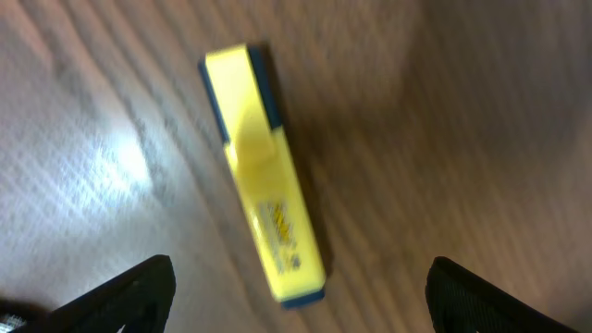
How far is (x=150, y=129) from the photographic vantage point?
0.127m

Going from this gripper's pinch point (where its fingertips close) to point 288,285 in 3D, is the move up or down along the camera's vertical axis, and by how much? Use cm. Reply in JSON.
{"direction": "down", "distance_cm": 2.0}

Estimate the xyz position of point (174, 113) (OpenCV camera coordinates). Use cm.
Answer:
(-5.3, -2.3, 12.7)

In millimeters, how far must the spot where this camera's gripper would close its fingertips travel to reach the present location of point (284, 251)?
37

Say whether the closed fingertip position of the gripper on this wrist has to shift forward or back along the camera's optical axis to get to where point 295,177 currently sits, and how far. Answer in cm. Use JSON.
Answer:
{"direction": "forward", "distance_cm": 3.3}

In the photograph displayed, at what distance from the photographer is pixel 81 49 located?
0.385 feet

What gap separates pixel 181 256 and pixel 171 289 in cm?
4.8

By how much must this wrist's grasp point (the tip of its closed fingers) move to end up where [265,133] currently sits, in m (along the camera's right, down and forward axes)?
(-0.012, -0.047, 0.021)

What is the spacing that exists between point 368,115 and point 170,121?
8.6 centimetres

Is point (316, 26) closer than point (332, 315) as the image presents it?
Yes

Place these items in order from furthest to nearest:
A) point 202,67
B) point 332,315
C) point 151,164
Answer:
point 332,315 > point 151,164 > point 202,67

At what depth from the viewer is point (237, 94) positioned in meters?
0.112

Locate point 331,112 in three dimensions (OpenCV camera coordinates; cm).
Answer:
(1.5, -2.4, 13.3)

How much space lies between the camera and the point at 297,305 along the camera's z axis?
0.140 meters

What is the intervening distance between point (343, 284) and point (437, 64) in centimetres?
11.5

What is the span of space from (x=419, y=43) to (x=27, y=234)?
0.632 ft

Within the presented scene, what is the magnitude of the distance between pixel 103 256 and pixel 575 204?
23.9 centimetres

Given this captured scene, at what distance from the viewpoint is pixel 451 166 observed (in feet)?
0.476

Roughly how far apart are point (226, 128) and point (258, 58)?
0.029 metres

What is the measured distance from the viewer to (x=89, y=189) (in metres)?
0.130

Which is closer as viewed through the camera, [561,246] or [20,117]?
[20,117]

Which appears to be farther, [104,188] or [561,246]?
[561,246]

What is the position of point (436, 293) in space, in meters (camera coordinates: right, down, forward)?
(0.041, 0.038, 0.090)

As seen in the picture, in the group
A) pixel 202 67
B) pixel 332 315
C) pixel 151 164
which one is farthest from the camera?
pixel 332 315

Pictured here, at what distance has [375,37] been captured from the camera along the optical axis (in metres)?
0.128

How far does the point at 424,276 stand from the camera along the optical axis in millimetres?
158

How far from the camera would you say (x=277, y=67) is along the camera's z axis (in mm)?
126
